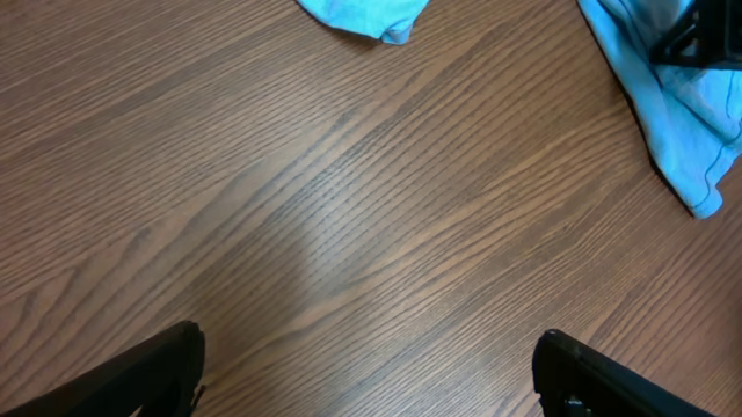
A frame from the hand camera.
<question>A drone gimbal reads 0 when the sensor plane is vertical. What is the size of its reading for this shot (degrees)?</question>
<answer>78°</answer>
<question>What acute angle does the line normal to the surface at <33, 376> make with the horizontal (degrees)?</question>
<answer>90°</answer>
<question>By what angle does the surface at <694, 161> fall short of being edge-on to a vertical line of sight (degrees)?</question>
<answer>80°</answer>
